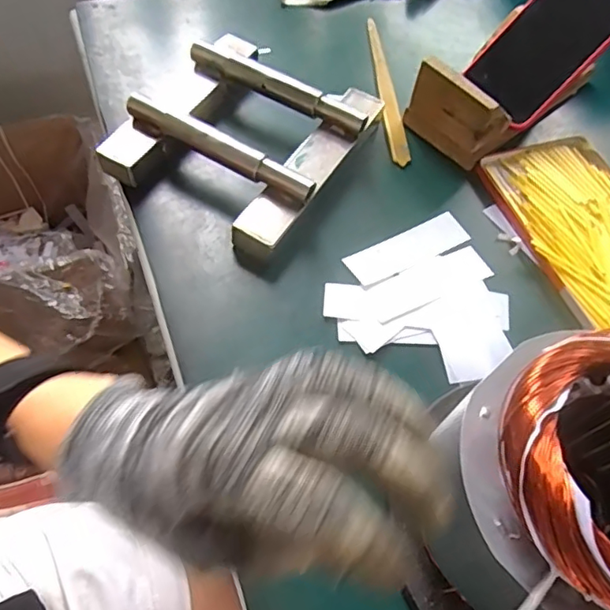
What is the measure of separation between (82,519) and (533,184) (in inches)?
19.90

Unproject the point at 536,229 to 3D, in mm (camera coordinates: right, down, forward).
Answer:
(194, -63, 477)

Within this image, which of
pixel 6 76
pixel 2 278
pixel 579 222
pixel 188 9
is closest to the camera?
pixel 579 222

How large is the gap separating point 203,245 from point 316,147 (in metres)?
0.131

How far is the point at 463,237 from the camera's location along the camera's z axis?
1.543 feet

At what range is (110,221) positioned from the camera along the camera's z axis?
830 mm

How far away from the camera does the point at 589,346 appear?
10.14 inches

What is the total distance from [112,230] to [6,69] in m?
0.453

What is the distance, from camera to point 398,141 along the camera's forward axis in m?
0.516

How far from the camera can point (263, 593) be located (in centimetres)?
31.4

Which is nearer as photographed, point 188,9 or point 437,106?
point 437,106

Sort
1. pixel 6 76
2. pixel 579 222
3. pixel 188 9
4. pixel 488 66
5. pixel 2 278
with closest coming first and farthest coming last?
pixel 579 222, pixel 488 66, pixel 188 9, pixel 2 278, pixel 6 76

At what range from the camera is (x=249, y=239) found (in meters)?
0.424

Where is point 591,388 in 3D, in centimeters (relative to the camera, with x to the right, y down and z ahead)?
(14.1, 4.2, 27.8)

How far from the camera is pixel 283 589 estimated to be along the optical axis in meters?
0.317

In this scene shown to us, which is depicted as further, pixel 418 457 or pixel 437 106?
pixel 437 106

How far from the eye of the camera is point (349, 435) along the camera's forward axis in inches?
6.95

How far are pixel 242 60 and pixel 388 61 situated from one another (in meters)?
0.190

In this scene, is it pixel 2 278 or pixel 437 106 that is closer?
pixel 437 106

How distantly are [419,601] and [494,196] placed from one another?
0.338 metres

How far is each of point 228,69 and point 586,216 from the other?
340 millimetres

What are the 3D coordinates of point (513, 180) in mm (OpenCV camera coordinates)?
(185, -111, 505)

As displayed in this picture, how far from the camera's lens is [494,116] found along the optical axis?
0.470 meters
